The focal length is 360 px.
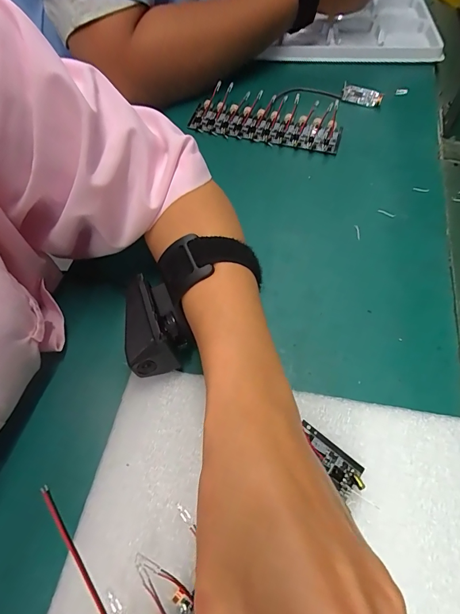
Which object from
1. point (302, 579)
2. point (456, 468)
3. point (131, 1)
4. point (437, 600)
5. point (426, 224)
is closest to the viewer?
point (302, 579)

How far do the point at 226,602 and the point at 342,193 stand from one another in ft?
1.11

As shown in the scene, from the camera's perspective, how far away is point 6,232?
212mm

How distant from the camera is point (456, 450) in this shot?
208 millimetres

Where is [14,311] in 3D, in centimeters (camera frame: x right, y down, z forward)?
(-12.1, 0.2, 20.0)

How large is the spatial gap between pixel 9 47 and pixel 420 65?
1.607 ft

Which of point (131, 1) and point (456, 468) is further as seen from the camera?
point (131, 1)

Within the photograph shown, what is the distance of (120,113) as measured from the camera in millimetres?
214

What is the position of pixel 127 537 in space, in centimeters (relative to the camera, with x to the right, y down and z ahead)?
(-5.4, 12.1, 18.7)

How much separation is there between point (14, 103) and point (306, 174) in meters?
0.27

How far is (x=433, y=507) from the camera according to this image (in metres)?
0.19

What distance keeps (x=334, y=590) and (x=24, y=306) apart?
0.661ft

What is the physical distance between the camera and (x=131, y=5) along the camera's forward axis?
1.165 ft

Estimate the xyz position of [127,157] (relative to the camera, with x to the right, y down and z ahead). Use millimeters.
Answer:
(-61, -90, 214)

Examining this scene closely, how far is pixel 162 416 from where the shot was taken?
22.1cm

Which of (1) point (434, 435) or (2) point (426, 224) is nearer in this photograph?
(1) point (434, 435)

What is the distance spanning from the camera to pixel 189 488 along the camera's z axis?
199 millimetres

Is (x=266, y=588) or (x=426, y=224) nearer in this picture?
(x=266, y=588)

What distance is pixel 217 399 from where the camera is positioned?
147mm

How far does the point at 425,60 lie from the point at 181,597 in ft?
1.95

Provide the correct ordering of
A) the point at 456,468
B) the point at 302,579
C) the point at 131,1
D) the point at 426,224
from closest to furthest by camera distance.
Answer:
the point at 302,579 < the point at 456,468 < the point at 426,224 < the point at 131,1

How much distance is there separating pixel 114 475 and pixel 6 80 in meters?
0.21

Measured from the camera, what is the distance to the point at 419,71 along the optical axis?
0.46 meters
